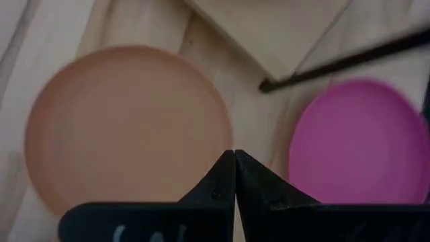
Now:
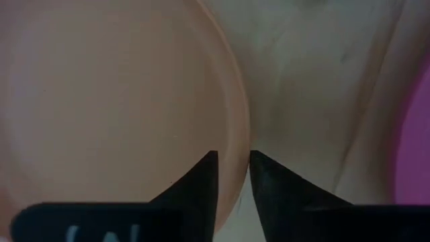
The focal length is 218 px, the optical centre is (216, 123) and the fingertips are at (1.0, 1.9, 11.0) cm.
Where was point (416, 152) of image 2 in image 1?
[302, 169]
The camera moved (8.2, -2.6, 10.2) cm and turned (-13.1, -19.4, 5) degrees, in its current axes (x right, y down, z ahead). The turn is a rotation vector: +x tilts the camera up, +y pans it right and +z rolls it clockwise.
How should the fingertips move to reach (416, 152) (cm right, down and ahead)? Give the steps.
Same point in image 1: (302, 169)
Lens distortion: small
Corrected for the turn = (302, 169) rotated by (13.1, 19.4, -5) degrees = (404, 110)
Shift in y = 110 - 152 = -42 px
Pixels from centre = 110 - 123 = -13 px
Depth = (focal length * move down - pixels from centre * move ahead) / shift = (218 * (-2.6) - (-13) * 10.2) / (-42) = (-566.8 - (-132.6)) / (-42) = -434.2 / (-42) = 10.3 cm
Right of the camera: about 9.6 cm
Down from the camera: about 1.4 cm
Offset = (right, down, depth) - fingertips = (9.6, 1.4, 10.3) - (1.0, 1.9, 11.0) = (8.6, -0.5, -0.7) cm
Between the fingers? no
